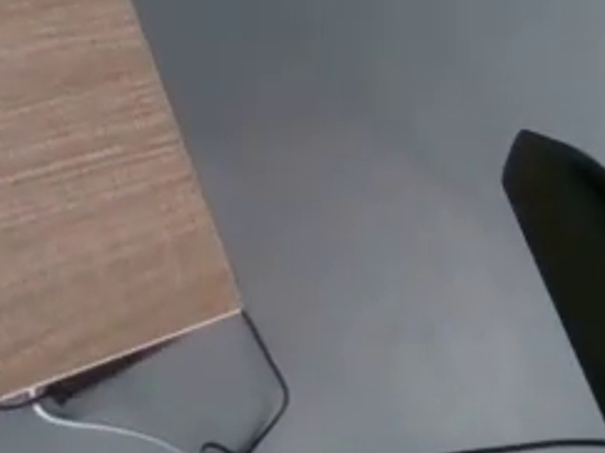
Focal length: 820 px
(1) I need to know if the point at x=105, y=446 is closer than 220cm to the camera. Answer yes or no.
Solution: Yes
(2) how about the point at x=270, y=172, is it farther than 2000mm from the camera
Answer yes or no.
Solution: No
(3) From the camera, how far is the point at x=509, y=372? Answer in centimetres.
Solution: About 139.2cm
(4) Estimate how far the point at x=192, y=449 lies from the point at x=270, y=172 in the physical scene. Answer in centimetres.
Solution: About 42.8cm
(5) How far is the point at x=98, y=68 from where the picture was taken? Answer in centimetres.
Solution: About 34.5cm
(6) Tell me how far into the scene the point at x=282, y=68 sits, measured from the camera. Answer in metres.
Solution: About 1.310m
